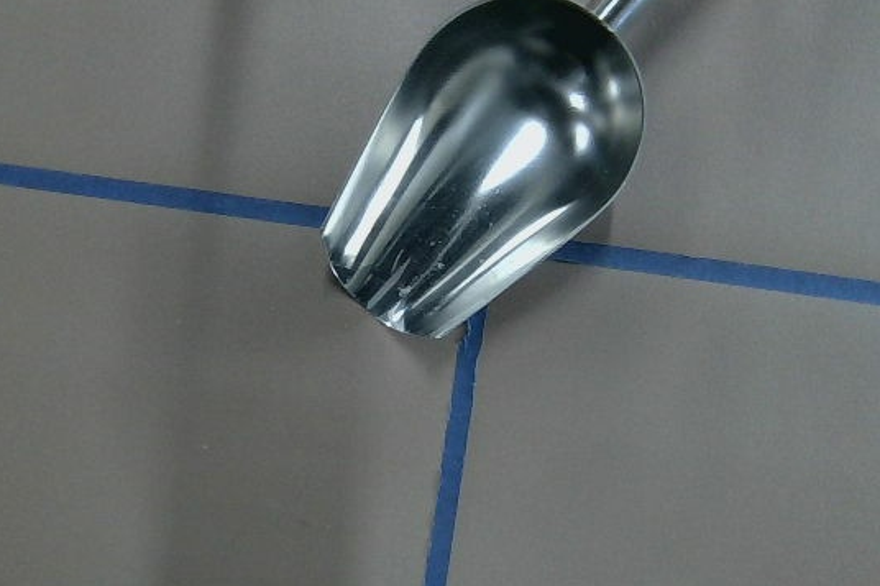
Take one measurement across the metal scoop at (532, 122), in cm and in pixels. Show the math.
Physical span ≈ 9.5 cm
Edge pixels: (419, 55), (625, 178)
Span in the image = sqrt((625 - 419)^2 + (178 - 55)^2) = 240 px
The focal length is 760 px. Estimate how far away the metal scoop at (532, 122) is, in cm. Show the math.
Depth = focal length * physical span / span in the image = 760 * 9.5 / 240 = 30.1 cm
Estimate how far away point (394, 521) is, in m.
0.341
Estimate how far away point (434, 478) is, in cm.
34.0
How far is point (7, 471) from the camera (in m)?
0.353
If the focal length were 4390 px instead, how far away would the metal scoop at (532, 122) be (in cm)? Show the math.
Depth = focal length * physical span / span in the image = 4390 * 9.5 / 240 = 173.8 cm
